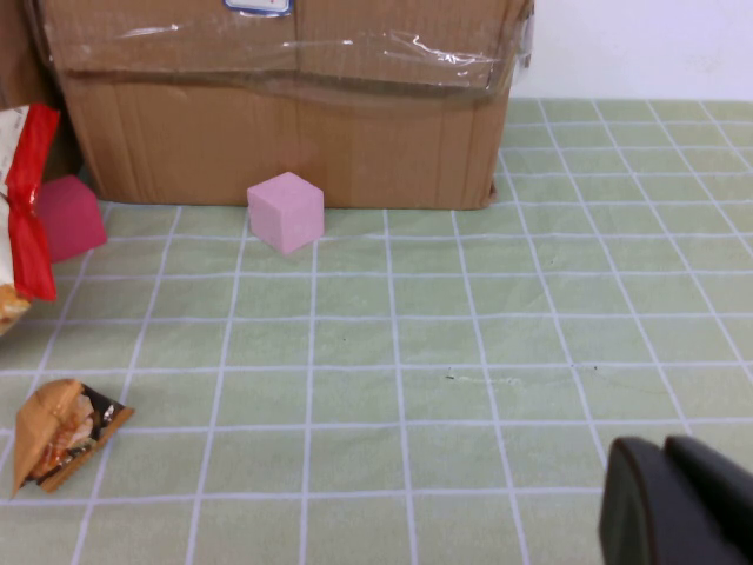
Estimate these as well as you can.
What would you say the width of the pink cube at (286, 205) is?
Something like 4.7 cm.

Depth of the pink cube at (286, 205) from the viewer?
40.7 cm or so.

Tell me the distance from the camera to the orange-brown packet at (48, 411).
Its depth is about 30.3 cm.

